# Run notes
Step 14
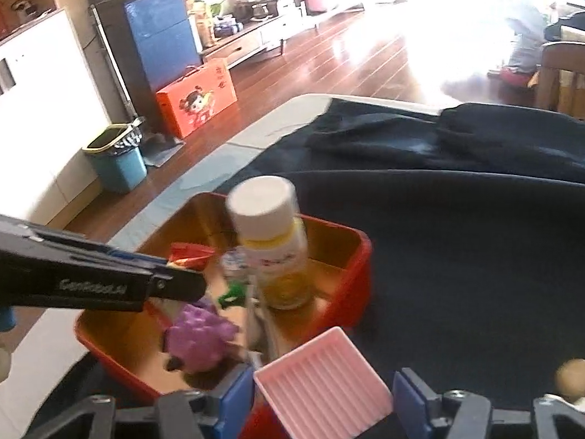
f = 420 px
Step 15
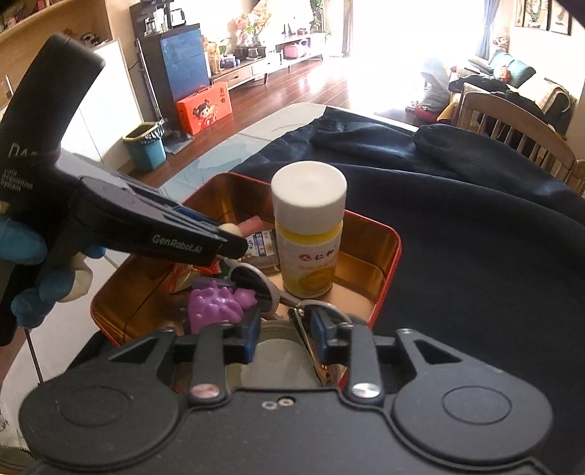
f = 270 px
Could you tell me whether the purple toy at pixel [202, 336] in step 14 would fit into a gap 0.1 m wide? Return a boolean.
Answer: True
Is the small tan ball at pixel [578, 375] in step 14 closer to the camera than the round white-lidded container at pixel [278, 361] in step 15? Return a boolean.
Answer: False
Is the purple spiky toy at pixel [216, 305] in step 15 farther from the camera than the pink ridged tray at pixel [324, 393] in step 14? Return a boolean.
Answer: True
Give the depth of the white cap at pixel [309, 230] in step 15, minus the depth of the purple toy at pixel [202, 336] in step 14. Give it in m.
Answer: -0.115
